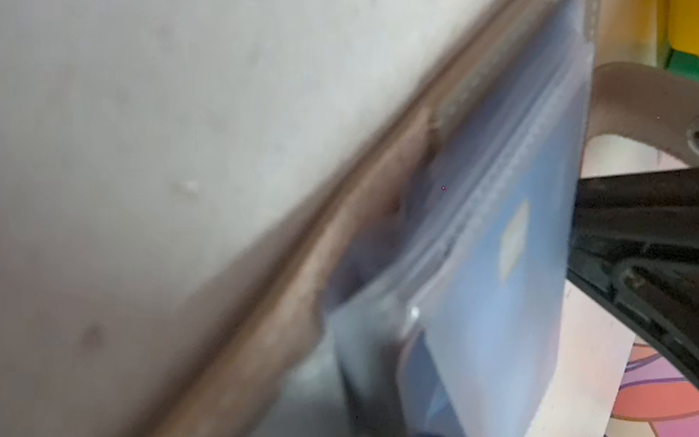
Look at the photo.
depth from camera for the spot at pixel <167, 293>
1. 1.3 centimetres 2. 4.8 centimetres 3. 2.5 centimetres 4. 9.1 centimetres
2. 4.8 centimetres
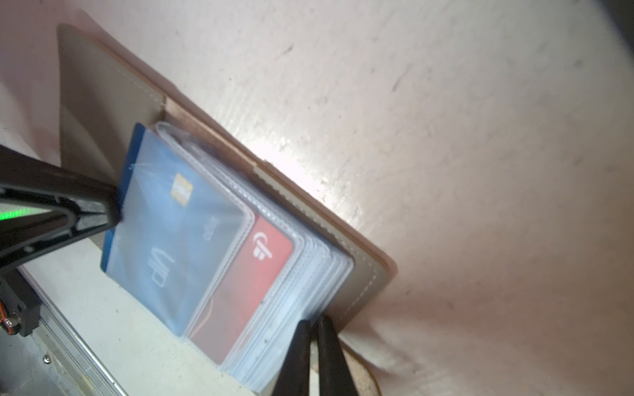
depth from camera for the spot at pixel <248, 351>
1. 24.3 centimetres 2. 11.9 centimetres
2. 11.9 centimetres
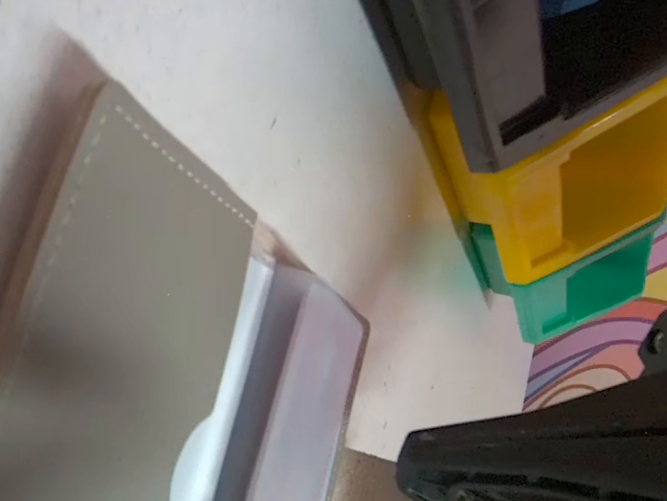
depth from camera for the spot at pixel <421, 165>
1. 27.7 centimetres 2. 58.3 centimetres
1. 27.7 centimetres
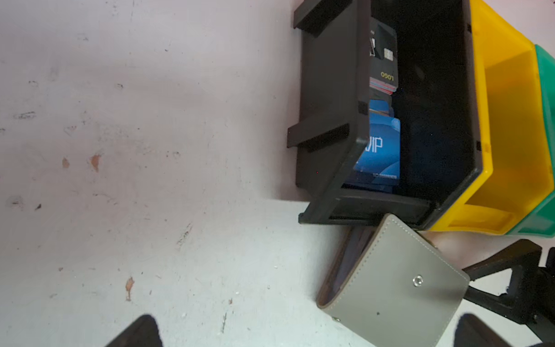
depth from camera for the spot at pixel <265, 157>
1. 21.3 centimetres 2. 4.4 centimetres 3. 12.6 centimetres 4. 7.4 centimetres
1. 21.3 centimetres
